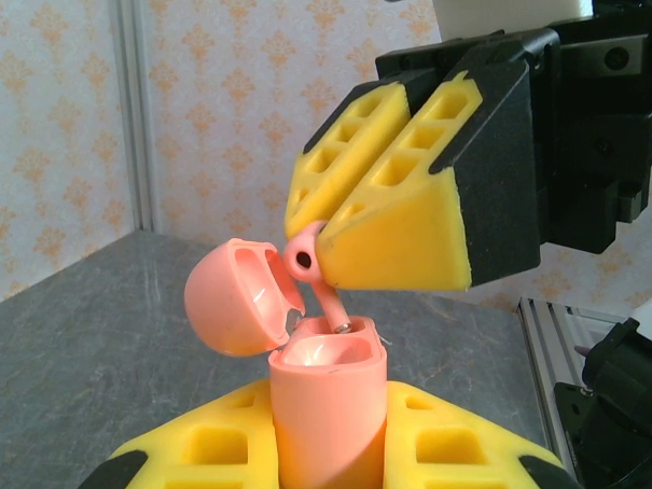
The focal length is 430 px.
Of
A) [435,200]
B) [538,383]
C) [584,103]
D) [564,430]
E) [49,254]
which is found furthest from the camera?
[49,254]

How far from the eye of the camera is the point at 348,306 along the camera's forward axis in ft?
2.115

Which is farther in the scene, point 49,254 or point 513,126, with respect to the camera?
point 49,254

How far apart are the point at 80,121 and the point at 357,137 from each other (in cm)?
70.1

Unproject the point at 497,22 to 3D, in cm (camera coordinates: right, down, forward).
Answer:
(5.6, -7.3, 13.8)

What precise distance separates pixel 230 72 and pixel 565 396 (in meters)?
0.678

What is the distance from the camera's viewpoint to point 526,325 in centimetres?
63.9

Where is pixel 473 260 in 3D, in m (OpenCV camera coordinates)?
(0.038, 0.004, 0.109)

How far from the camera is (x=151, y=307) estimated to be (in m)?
0.595

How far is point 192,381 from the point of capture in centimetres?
47.4

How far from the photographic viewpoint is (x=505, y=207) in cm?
11.1

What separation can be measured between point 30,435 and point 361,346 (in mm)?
451

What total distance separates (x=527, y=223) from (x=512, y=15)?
0.226 ft

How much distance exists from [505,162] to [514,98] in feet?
0.050

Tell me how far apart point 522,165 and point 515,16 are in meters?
0.057

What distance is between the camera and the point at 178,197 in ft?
2.728

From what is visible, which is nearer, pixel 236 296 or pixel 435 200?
pixel 236 296

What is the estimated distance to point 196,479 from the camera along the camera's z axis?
56mm

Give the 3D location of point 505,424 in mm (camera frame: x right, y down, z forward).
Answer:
(197, 198, 459)

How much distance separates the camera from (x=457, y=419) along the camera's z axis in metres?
0.071

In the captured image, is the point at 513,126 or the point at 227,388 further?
the point at 227,388

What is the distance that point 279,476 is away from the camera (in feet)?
0.232

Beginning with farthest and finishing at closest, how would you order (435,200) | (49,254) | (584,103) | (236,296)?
(49,254), (584,103), (435,200), (236,296)
